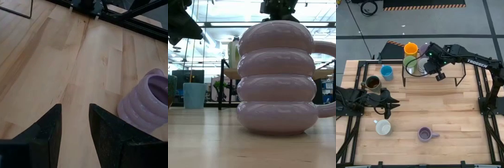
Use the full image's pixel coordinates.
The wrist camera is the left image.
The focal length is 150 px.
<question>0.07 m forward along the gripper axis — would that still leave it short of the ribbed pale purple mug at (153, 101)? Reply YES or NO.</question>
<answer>YES</answer>
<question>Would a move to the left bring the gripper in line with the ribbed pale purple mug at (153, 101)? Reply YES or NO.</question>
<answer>NO</answer>
